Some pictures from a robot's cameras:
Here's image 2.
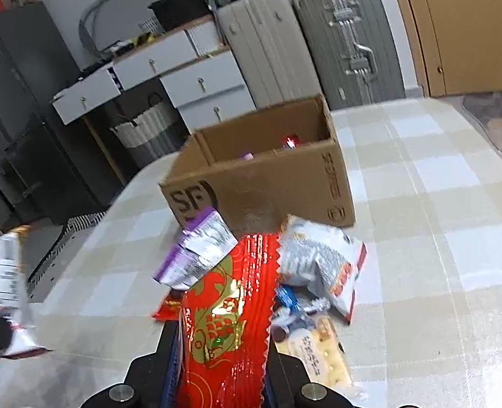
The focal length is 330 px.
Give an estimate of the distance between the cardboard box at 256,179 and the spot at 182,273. roughly 12 centimetres
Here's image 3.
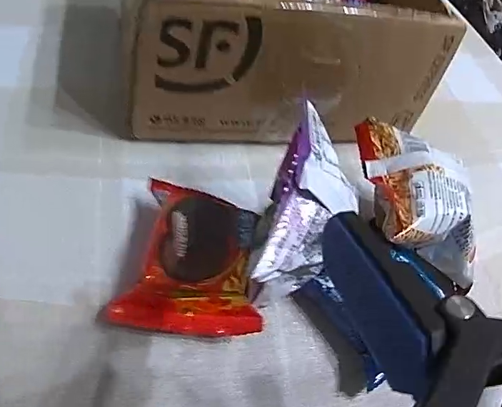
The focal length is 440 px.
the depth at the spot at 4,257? roughly 18 centimetres
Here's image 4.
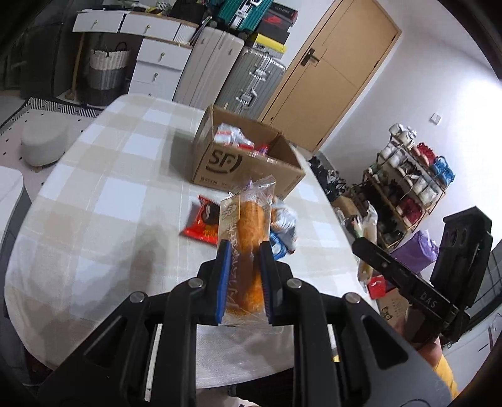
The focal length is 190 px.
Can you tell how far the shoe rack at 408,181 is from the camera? roughly 128 centimetres
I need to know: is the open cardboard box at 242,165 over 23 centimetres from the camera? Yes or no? yes
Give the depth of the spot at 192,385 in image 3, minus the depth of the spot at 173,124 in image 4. -29 centimetres
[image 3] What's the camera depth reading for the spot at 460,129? roughly 32 centimetres
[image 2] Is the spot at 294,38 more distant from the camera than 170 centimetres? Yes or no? no
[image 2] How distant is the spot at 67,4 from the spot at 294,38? roughly 163 centimetres
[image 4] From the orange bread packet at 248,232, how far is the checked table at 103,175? roughly 27 centimetres
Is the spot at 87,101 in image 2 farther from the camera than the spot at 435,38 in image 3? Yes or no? yes
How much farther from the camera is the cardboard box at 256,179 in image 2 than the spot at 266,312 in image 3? 14 centimetres
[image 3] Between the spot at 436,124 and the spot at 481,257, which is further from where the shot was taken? the spot at 436,124
